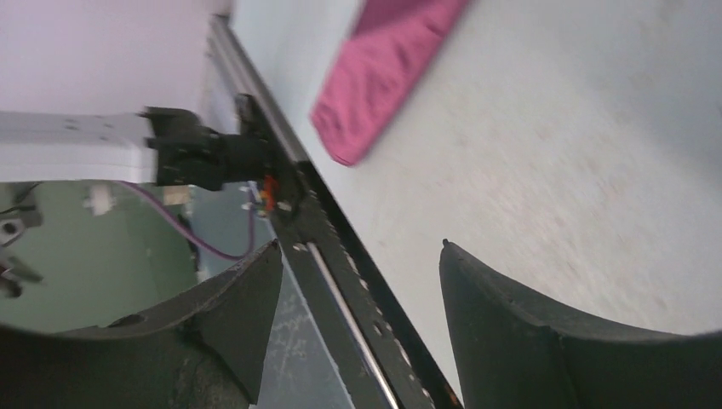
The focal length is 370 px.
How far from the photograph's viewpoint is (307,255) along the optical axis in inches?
17.48

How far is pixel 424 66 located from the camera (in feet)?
0.876

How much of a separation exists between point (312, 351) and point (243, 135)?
288 millimetres

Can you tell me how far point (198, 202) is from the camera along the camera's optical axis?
2.705 ft

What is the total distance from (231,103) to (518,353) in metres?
0.610

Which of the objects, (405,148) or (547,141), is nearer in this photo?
(547,141)

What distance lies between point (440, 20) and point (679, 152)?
15.4 cm

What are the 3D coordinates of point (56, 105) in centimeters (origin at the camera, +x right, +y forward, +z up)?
(-51.9, 61.3, 16.8)

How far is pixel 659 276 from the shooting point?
0.177m

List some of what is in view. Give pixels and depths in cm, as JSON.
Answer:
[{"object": "case", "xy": [383, 81], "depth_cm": 28.1}]

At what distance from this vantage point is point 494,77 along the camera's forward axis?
23.4cm

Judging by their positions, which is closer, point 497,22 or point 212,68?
point 497,22

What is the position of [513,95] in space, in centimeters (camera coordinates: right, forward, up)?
(9.2, 22.5, 6.8)

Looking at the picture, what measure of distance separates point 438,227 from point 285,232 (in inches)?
10.12

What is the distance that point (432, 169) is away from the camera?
284 millimetres

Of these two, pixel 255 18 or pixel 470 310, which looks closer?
pixel 470 310

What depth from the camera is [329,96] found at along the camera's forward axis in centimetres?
34.1

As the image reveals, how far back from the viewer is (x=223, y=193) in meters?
0.680
